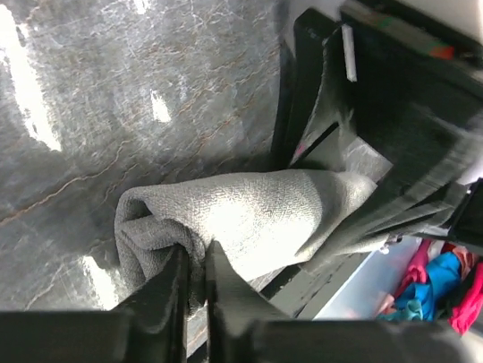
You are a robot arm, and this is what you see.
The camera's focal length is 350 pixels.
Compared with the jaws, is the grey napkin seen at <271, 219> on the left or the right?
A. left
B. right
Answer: B
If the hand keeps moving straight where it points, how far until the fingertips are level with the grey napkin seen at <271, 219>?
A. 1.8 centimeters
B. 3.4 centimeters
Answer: A
